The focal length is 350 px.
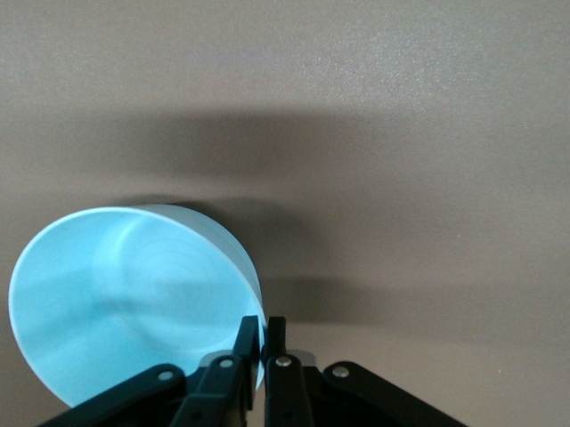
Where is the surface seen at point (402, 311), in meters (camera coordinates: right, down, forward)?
(0.065, 0.055, 0.194)

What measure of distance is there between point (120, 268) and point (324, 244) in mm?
116

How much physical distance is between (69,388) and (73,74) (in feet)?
0.521

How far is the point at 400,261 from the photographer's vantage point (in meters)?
0.185

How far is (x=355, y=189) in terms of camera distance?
6.94 inches

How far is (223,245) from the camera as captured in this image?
0.153 metres

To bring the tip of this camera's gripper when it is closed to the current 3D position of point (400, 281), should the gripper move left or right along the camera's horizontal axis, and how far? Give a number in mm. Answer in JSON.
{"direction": "right", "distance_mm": 73}

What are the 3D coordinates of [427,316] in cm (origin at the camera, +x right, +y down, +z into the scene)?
(7.9, 5.7, 19.3)

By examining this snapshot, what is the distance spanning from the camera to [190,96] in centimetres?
17.0

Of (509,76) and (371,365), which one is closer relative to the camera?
(509,76)

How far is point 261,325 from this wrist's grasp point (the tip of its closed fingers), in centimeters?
1.6

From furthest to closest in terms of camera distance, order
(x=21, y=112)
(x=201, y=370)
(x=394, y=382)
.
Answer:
(x=394, y=382) > (x=21, y=112) > (x=201, y=370)

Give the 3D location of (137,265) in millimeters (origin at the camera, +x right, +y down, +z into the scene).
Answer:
(-85, 29, 195)

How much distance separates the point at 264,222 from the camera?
18.8 centimetres

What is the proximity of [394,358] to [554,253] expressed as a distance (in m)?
0.103

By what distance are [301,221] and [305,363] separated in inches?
2.78

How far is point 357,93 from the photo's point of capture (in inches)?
6.41

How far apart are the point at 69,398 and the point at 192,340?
6.5 centimetres

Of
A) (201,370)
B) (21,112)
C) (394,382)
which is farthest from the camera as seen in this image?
(394,382)

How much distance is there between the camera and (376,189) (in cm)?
17.5

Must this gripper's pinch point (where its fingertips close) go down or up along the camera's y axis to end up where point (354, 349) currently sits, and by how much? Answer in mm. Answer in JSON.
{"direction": "down", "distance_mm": 20}

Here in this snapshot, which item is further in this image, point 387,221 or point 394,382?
point 394,382

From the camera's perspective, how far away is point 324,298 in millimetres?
197

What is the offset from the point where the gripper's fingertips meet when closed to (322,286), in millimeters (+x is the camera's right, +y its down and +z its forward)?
(31, -20, 31)

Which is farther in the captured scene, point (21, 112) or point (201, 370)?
point (21, 112)

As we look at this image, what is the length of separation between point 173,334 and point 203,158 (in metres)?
0.108

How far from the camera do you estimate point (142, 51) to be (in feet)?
0.545
